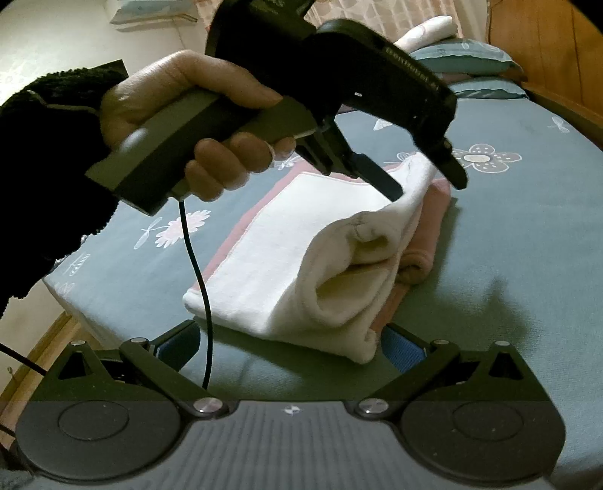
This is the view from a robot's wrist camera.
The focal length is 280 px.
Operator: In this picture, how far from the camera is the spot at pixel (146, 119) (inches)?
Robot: 4.9
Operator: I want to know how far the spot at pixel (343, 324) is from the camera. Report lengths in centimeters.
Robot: 18.1
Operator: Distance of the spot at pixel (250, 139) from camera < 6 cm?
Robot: No
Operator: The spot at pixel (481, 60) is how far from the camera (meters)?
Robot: 0.618
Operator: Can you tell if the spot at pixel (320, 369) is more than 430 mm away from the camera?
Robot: No
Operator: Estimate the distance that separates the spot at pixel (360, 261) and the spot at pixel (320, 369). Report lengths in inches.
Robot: 3.3
